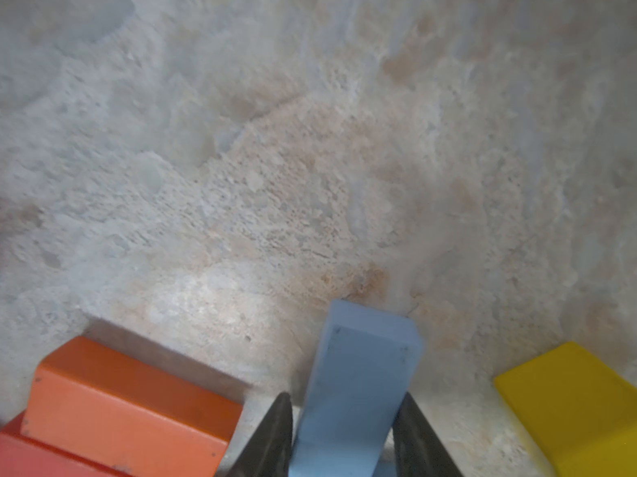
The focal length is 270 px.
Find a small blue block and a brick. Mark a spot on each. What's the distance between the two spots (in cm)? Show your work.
Small blue block: pixel (369, 351), depth ≈ 7.9 cm
Brick: pixel (112, 410), depth ≈ 8.8 cm
Gap across the image ≈ 8.4 cm
Depth gap = 8.8 - 7.9 = 0.9 cm
Total distance = √(gap across the image² + depth gap²) = √(8.4² + 0.9²) = 8.4 cm
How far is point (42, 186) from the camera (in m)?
0.083
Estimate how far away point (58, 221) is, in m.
0.086
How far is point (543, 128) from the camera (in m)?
0.079
